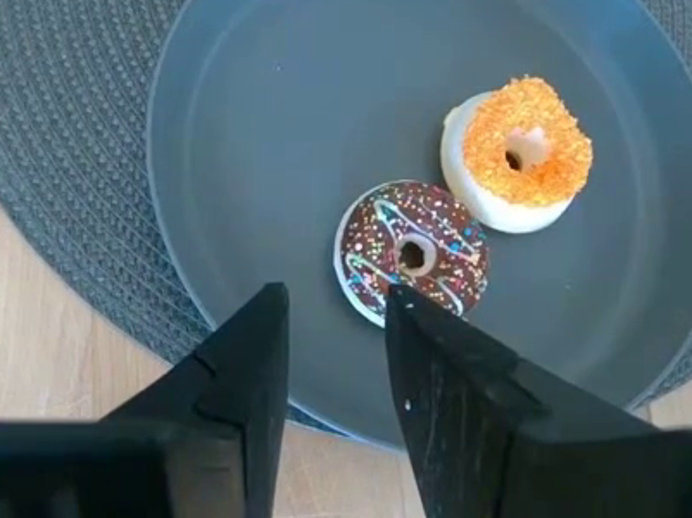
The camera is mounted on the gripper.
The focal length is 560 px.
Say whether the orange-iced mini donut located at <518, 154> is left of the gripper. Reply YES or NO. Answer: NO
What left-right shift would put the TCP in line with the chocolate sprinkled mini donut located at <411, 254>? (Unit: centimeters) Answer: 3.0 cm right
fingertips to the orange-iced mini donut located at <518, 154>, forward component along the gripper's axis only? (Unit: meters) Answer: 0.095 m
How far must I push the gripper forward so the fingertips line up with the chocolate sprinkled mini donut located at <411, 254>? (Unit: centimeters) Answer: 6.8 cm
